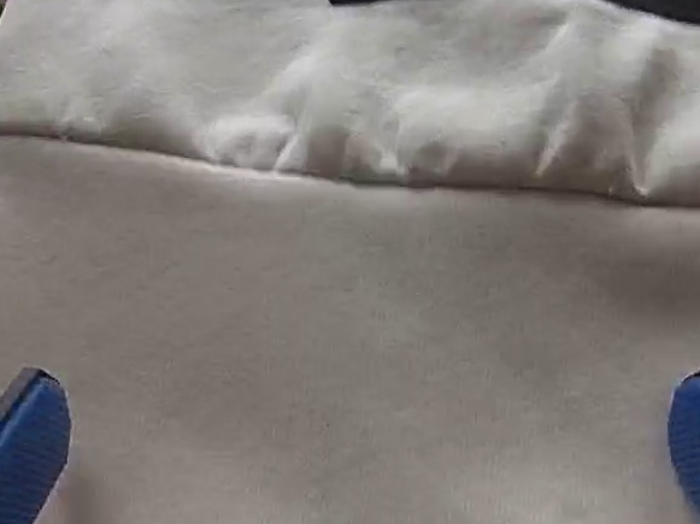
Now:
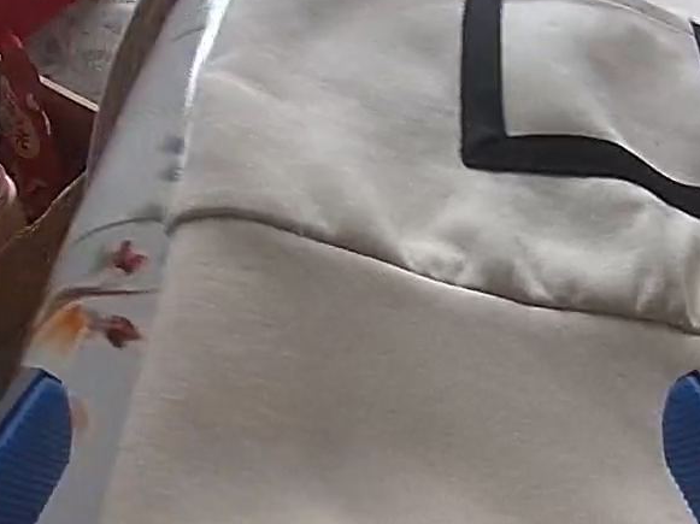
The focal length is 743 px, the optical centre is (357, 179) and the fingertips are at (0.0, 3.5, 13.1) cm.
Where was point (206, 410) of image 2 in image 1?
out of view
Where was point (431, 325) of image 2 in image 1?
[216, 235]
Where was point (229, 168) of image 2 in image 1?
[1, 76]
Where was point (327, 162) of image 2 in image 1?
[121, 40]
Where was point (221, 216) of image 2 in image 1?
out of view
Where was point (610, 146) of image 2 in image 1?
out of view
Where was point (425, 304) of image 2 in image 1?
[213, 205]
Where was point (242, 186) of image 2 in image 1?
[8, 94]
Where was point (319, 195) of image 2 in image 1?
[98, 85]
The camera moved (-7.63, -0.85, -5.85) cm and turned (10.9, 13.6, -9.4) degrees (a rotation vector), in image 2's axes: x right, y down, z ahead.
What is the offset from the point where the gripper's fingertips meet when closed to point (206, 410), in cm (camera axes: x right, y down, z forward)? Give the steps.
In image 1: out of view, so can't triangulate
Estimated depth ≈ 14.8 cm
Right of the camera ≈ -3.2 cm
Down from the camera ≈ 4.8 cm
From the fingertips = (right, down, depth) - fingertips = (-3.2, 4.8, 14.8) - (0.0, 3.5, 13.1) = (-3.2, 1.3, 1.7) cm
If I closed now, would that point be between the fingertips? no
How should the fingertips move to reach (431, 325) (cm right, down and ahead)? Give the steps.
In image 1: (216, 235)
Lens distortion: small
Corrected for the turn = (216, 235) rotated by (-10.9, -13.6, 9.4) degrees = (-8, 349)
Parallax in x = -8 - 431 = -439 px
Pixels from centre = -8 - 357 = -365 px
Depth = (focal length × move right - pixels from centre × move ahead) / parallax = (743 × (-7.63) - (-365) × (-5.85)) / (-439) = (-5669.09 - 2135.25) / (-439) = -7804.34 / (-439) = 17.8 cm
Right of the camera = (x - centre x) × depth / focal length = (431 - 357) × 17.8 / 743 = 1.8 cm
Down from the camera = (y - centre y) × depth / focal length = (325 - 179) × 17.8 / 743 = 3.5 cm
From the fingertips = (right, down, depth) - fingertips = (1.8, 3.5, 17.8) - (0.0, 3.5, 13.1) = (1.8, 0.0, 4.7) cm
If I closed now, would that point be between the fingertips? no
